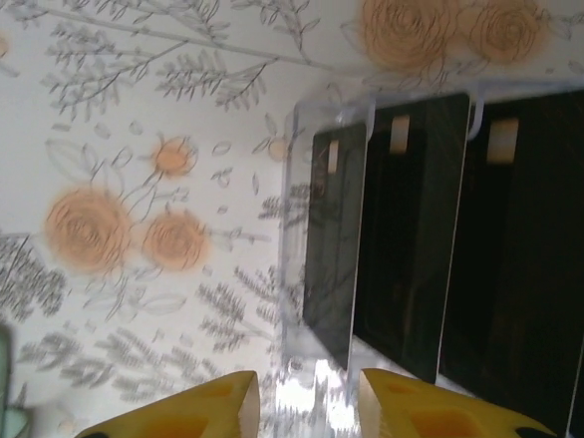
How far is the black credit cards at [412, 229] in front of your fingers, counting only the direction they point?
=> ~4.1 centimetres.
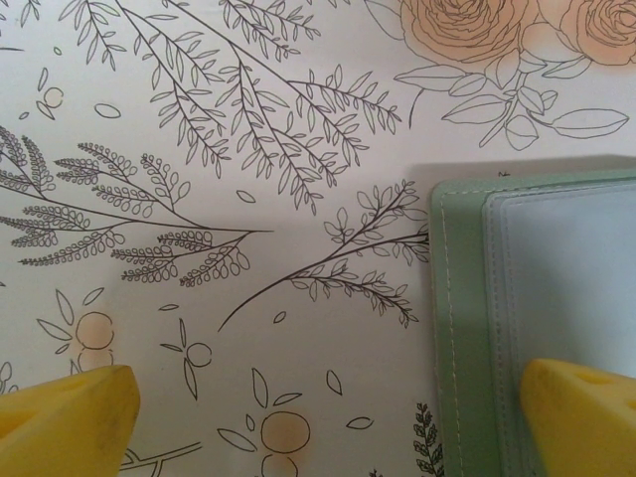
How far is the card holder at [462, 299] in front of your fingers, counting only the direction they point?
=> ~1.1 centimetres.
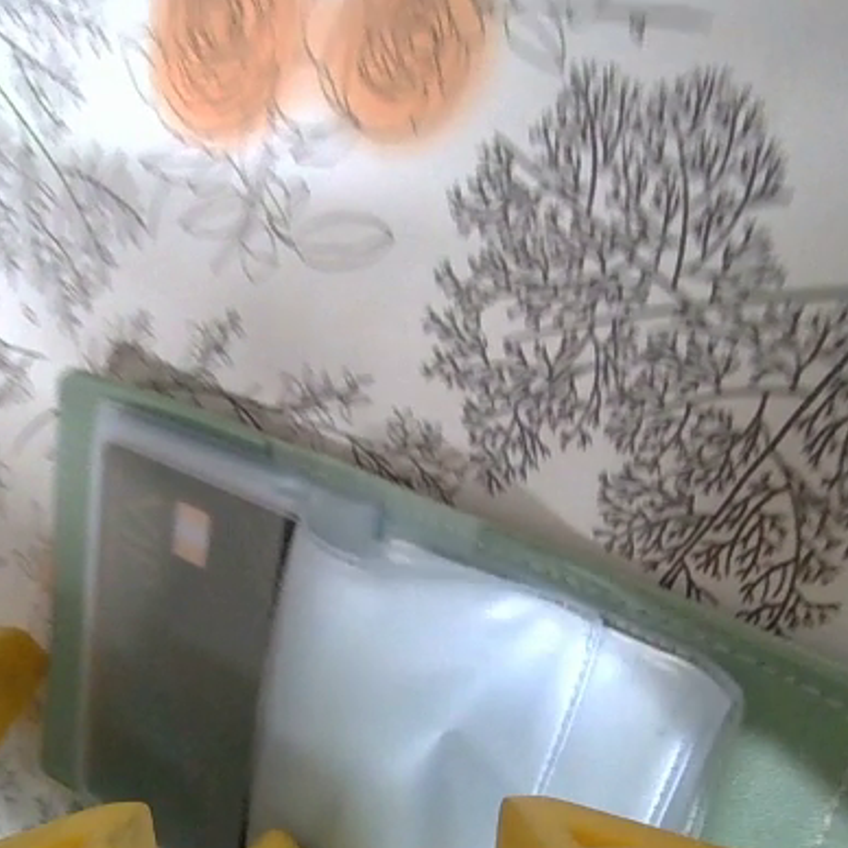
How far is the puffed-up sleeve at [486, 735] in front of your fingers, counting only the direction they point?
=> ~3.5 centimetres.
